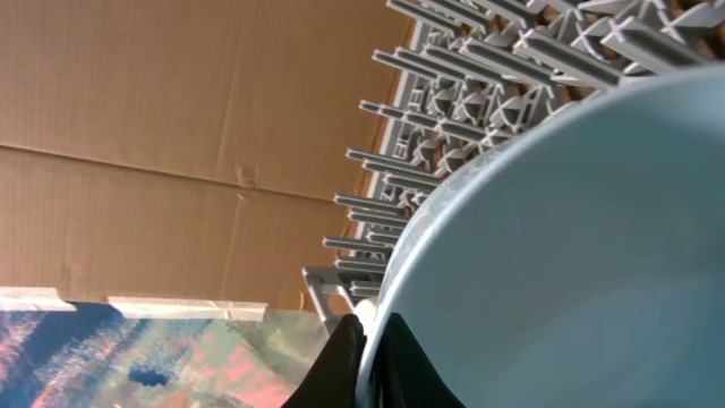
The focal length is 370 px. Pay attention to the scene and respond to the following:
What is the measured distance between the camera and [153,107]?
480 mm

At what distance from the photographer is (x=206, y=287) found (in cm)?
60.7

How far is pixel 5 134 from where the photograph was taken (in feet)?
1.444

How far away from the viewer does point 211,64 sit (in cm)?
48.2

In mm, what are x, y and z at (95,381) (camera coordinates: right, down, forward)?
(-459, 300, 619)

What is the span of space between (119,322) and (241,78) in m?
0.438

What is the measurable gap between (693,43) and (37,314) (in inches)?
30.99

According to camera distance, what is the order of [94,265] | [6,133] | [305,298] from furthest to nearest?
[305,298], [94,265], [6,133]

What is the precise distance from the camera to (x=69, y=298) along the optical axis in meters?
0.543

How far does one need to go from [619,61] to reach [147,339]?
730 millimetres

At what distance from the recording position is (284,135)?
54.9 centimetres

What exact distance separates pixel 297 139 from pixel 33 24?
0.325 m

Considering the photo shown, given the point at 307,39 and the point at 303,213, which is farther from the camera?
the point at 303,213

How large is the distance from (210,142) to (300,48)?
0.183 m

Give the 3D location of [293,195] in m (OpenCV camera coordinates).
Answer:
(-0.114, -0.015, 0.591)

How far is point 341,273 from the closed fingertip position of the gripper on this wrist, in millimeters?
390

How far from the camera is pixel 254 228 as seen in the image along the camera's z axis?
0.592 metres

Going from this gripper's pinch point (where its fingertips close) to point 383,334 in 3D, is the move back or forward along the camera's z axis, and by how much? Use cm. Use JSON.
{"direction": "back", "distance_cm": 1.9}

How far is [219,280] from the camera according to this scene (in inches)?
23.96

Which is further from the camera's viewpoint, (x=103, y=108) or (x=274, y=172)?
(x=274, y=172)

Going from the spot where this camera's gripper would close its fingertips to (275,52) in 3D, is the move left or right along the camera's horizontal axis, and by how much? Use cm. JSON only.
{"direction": "left", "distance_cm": 12.1}

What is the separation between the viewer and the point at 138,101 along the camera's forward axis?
1.548 feet

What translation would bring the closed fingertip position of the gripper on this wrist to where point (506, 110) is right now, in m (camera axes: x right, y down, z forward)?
(0.117, -0.111, 0.206)

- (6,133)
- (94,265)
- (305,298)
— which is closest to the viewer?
(6,133)

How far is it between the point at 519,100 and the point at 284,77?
339 millimetres

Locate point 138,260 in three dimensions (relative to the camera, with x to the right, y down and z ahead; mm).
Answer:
(-343, 84, 553)

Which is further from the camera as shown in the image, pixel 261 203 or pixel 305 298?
pixel 305 298
